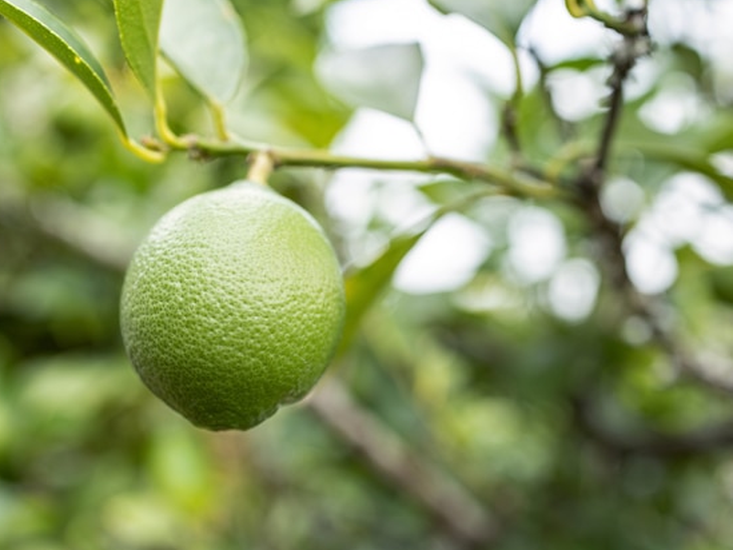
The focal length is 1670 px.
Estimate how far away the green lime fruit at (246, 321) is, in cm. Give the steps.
Edge pixels: (238, 181), (238, 429)
Real span ≈ 5.7 cm
Span in the image = 429 - 181 = 248 px
Distance = focal length * real span / span in the image = 1670 * 5.7 / 248 = 38.4 cm
